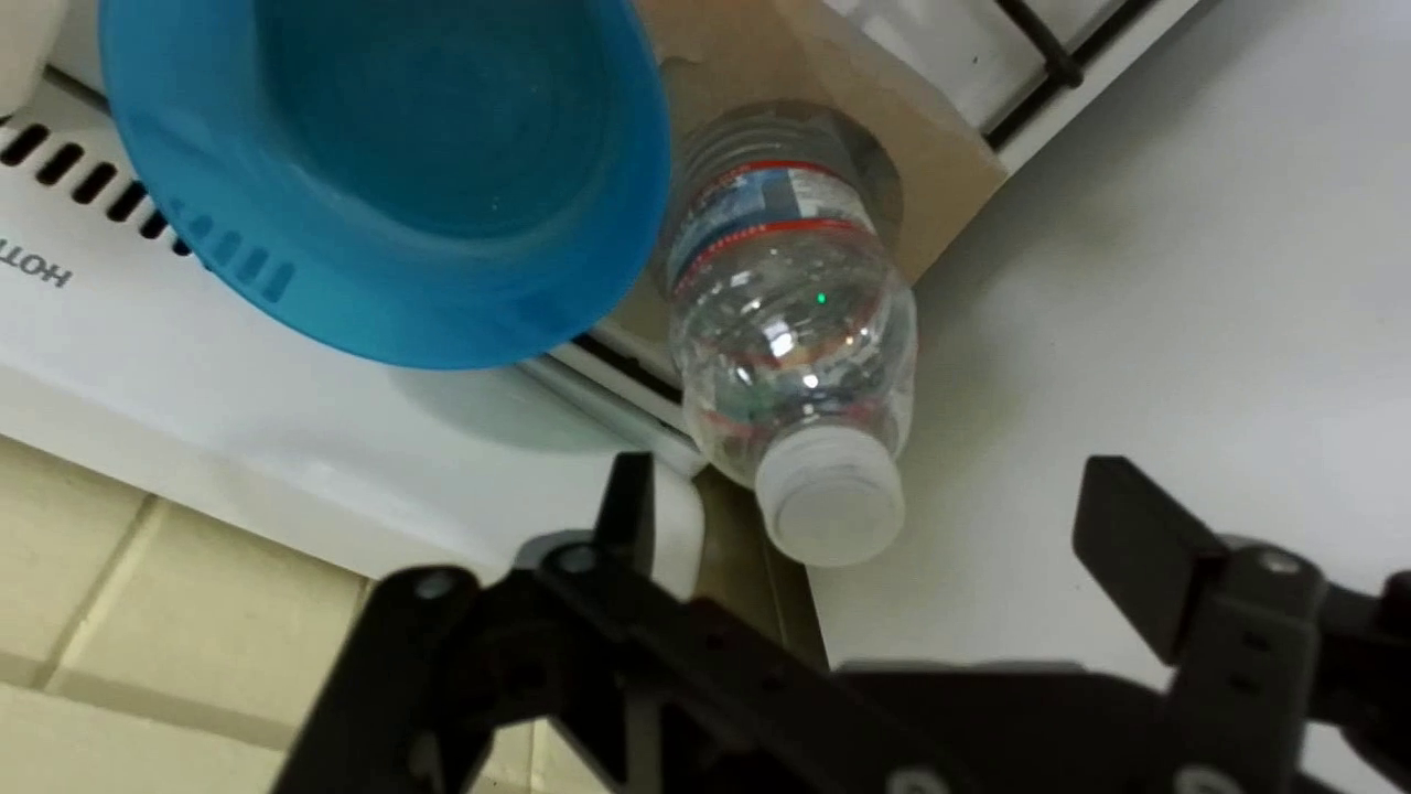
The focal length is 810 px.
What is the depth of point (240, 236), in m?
0.208
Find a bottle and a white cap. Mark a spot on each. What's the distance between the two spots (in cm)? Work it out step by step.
Bottle: at (790, 299), depth ≈ 19.4 cm
White cap: at (825, 481), depth ≈ 17.8 cm
Difference in the image plane ≈ 4.2 cm
Depth difference = 19.4 - 17.8 = 1.6 cm
Straight-line distance = sqrt(difference in the image plane^2 + depth difference^2) = sqrt(4.2^2 + 1.6^2) = 4.5 cm
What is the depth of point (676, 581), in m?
0.393
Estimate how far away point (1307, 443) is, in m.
0.287
